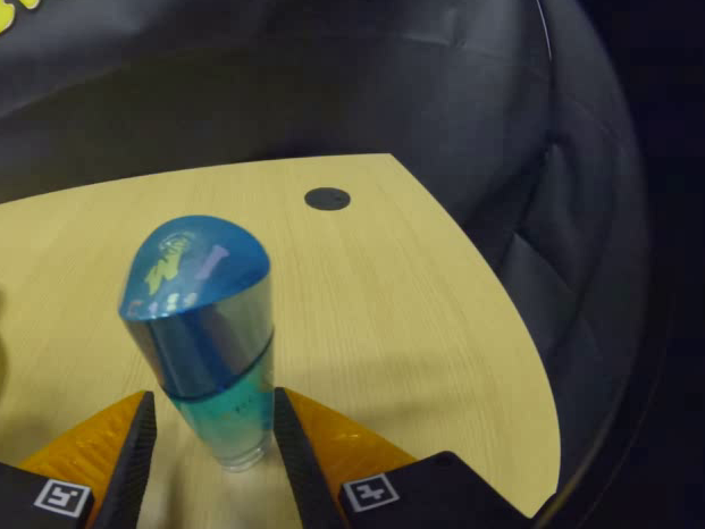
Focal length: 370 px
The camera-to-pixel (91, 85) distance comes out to forty-four centimetres.
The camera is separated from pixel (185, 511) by sixteen centimetres.
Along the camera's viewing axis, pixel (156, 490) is seventeen centimetres out.
